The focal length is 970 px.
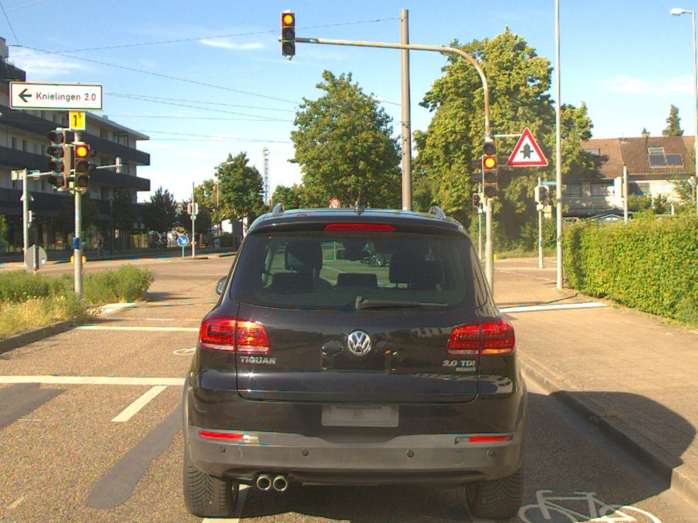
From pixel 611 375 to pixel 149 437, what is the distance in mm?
4968

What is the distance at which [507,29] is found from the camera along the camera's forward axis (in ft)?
166

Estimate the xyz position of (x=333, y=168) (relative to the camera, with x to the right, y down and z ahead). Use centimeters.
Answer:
(-106, -622, 6754)

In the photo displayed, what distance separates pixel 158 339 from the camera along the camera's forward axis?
1411 centimetres

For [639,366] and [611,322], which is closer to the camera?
[639,366]

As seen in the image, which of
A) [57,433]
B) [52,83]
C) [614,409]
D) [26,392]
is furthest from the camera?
[52,83]

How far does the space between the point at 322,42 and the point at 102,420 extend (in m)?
12.8

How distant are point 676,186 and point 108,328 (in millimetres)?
52594

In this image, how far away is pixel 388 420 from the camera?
4.77 m

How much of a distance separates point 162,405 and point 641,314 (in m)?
10.5

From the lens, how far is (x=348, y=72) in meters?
68.2

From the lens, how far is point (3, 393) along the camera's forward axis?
935 cm

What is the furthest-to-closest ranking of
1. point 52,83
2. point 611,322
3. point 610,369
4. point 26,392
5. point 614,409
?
1. point 52,83
2. point 611,322
3. point 610,369
4. point 26,392
5. point 614,409

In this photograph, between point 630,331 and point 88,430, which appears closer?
point 88,430

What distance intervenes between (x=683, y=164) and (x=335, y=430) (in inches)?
2821

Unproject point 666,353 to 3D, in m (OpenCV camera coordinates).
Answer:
(3.75, 1.04, 11.39)

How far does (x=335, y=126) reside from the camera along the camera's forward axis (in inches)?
2645

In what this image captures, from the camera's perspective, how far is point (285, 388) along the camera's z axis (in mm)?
4739

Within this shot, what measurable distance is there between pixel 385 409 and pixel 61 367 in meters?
7.36

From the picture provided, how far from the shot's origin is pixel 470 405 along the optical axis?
180 inches

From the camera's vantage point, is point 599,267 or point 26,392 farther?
point 599,267

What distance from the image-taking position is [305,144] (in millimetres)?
69883

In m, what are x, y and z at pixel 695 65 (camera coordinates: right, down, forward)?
(11.31, -6.11, 31.16)
